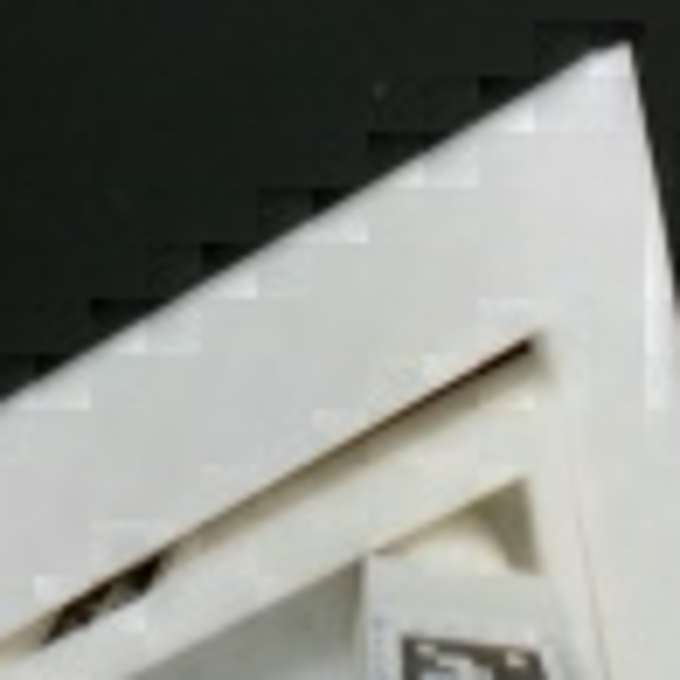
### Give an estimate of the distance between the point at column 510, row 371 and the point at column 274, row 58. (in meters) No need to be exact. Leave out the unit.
0.06

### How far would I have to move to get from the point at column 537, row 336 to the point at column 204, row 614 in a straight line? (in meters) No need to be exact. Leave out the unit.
0.06

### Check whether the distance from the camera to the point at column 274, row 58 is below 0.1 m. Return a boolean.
False

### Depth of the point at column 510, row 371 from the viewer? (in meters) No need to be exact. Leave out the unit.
0.18

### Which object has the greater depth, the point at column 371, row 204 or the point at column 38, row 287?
point at column 38, row 287

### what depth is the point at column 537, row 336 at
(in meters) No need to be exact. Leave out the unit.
0.18

